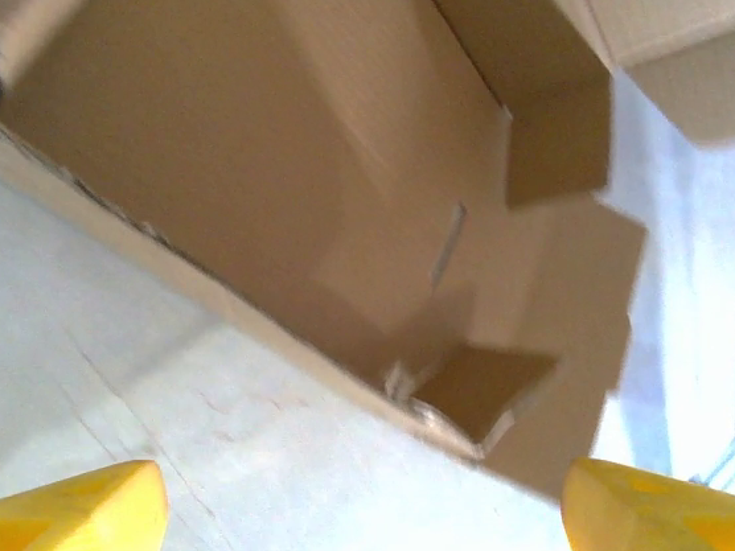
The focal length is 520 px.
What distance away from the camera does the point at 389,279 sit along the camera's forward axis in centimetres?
19.3

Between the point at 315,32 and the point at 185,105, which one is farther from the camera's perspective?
the point at 315,32

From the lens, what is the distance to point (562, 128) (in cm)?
22.5

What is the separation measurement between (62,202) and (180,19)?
5.9cm

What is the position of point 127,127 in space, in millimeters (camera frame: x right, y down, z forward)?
(-59, -37, 128)

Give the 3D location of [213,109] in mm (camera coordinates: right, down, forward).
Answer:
(-43, -46, 144)

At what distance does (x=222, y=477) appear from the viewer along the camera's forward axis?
5.76 inches

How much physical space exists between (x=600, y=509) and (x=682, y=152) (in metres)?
0.456

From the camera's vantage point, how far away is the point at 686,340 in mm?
469

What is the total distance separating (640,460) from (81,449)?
1.316 ft

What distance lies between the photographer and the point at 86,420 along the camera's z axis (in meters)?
0.121

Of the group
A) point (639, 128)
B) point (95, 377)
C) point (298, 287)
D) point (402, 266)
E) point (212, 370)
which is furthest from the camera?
point (639, 128)

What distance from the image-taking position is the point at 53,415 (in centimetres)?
11.6

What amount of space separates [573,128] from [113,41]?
17.7 cm

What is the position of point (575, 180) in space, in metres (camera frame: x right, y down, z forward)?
(0.086, -0.039, 0.218)

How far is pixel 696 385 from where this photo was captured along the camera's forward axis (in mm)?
493

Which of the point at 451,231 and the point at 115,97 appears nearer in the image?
the point at 115,97

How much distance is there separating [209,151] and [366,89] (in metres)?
0.068

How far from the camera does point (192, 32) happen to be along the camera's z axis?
139 millimetres

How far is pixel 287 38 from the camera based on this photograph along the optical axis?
16.0 cm

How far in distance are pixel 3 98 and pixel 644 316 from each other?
0.405 metres

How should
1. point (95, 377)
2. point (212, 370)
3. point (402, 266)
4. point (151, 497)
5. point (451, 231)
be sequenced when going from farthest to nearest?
point (451, 231) > point (402, 266) > point (212, 370) > point (95, 377) > point (151, 497)

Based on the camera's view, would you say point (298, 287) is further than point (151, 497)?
Yes
